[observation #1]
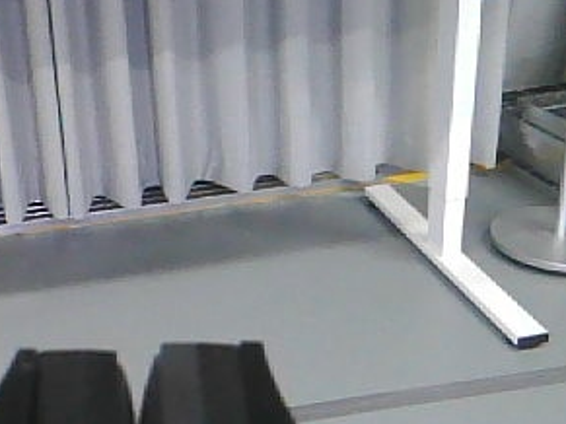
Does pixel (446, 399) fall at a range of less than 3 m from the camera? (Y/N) Y.
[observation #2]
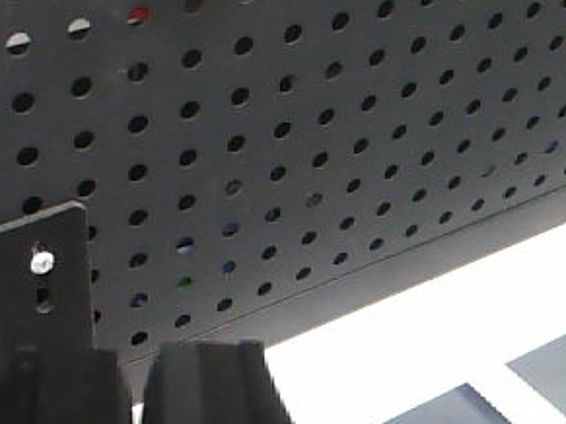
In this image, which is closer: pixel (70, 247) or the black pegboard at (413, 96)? Pixel (70, 247).
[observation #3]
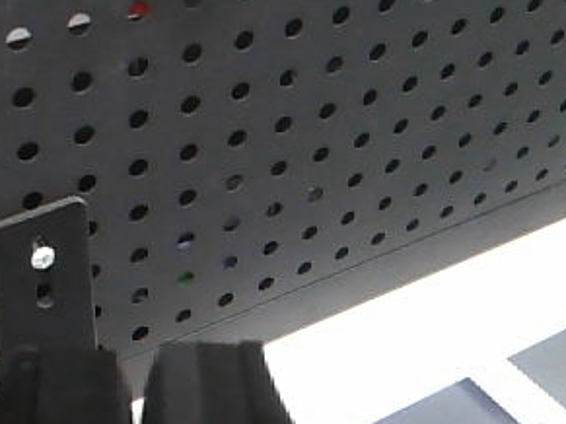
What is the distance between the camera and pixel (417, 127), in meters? Approximately 0.32 m.
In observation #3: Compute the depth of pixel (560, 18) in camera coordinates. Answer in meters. Approximately 0.33 m.
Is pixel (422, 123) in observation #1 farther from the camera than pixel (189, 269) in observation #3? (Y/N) Y.
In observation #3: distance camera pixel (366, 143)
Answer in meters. Approximately 0.31 m.
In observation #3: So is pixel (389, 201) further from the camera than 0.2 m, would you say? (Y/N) Y.
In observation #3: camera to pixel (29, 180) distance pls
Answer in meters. Approximately 0.24 m.
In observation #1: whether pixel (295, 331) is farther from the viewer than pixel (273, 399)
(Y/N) Y.
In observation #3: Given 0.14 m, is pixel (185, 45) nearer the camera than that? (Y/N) N.
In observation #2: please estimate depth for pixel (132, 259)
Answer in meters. Approximately 0.28 m.
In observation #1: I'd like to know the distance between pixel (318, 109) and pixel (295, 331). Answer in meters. Approximately 0.69 m.
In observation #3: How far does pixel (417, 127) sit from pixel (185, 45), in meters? Approximately 0.10 m.
